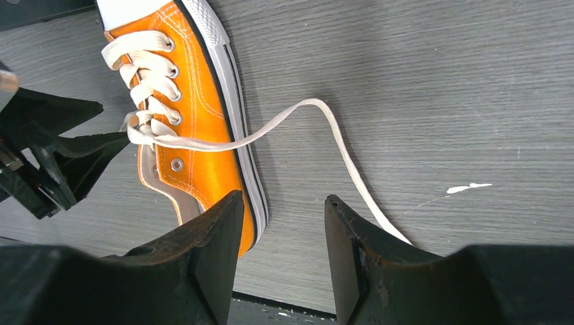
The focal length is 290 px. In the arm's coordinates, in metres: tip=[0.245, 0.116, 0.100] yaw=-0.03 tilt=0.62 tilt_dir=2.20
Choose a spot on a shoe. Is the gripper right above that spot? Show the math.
Shoe: pixel (168, 50)
Spot straight below the gripper: (331, 143)
Gap right in the picture ≈ -0.104 m
Gap up in the picture ≈ 0.066 m
Picture right, in the arm's axes = (cos(yaw), sin(yaw)) = (cos(-0.03), sin(-0.03)) = (1.000, -0.030)
Picture up, in the arm's axes = (-sin(yaw), cos(yaw)) = (0.030, 1.000)
Move = gap right × picture right + gap up × picture up = -0.104 × (1.000, -0.030) + 0.066 × (0.030, 1.000) = (-0.102, 0.069) m
New position = tip + move = (0.245, 0.116) + (-0.102, 0.069) = (0.143, 0.185) m
Distance to move = √((-0.102)² + 0.069²) = 0.123 m
Lined up (within 0.02 m)? 0.123 ≥ 0.02, so no
